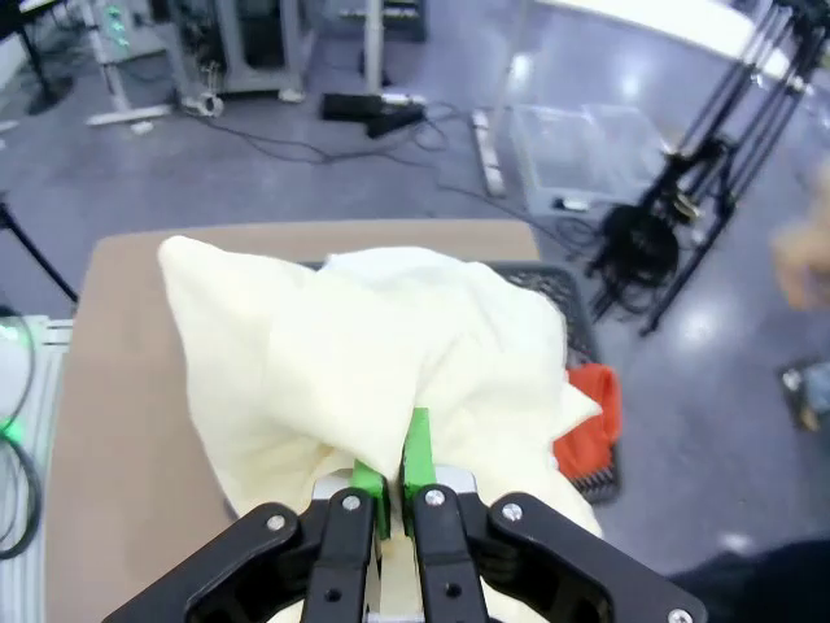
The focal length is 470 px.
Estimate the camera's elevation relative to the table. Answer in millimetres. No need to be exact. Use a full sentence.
The camera is 460 millimeters above the table.
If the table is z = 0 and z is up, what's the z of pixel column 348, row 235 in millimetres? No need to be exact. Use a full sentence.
Pixel column 348, row 235 is 0 millimeters above the table.
